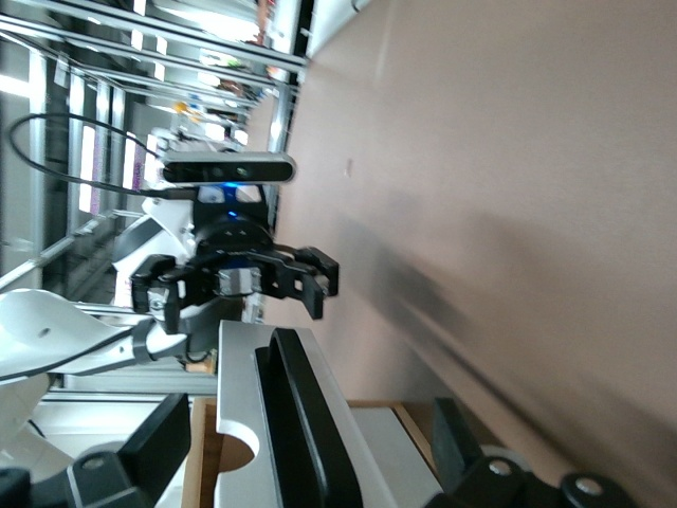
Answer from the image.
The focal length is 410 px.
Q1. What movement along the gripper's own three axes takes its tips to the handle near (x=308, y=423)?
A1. left: 2 millimetres; down: 9 millimetres; forward: 1 millimetre

